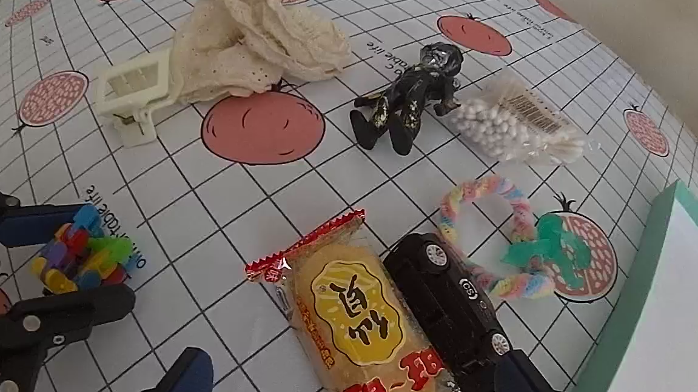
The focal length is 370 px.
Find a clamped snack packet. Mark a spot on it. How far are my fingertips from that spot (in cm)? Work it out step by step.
Where the fingertips would meet: pixel (354, 348), depth ~ 12.9 cm
Clamped snack packet: pixel (390, 385), depth ~ 12.9 cm
Ahead = object depth - fingertip depth = 12.9 - 12.9 = 0.0 cm
Right of the fingertips ~ 1.3 cm
Down from the fingertips ~ 1.4 cm
Total distance = sqrt(ahead**2 + right**2 + down**2) = sqrt(0.0**2 + 1.3**2 + 1.4**2) = 1.9 cm
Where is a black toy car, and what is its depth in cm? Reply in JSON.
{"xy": [451, 309], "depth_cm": 14.3}
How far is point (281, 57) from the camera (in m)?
0.19
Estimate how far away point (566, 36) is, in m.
0.33
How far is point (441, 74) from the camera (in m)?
0.20
